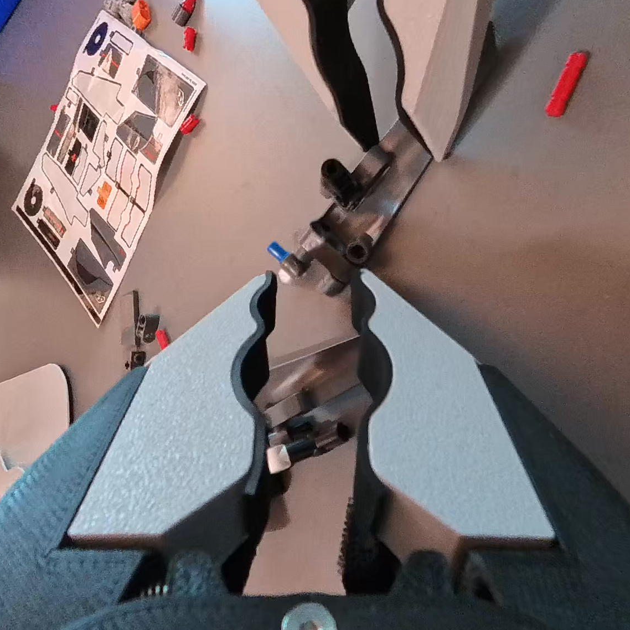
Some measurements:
Q1. Please tell me the depth of point (192, 368) as seen from the camera.
A1. 3.7 in

Q2. how about point (65, 460), is it farther than 4 in from the camera
Write 1 for yes and 0 for no.
A2. 0

Q3. What is the true 3D distance from point (192, 368) to point (65, 460)?
A3. 1.1 in

Q4. How far away from the viewer does point (471, 135) sit?
A4. 5.5 in

Q5. Distance of point (244, 526) relative to point (246, 33)?
A5. 8.6 in

Q6. Tell me the distance between the camera and point (558, 206).
A6. 4.8 in

Q7. Point (244, 526) — depth?
A7. 2.8 in

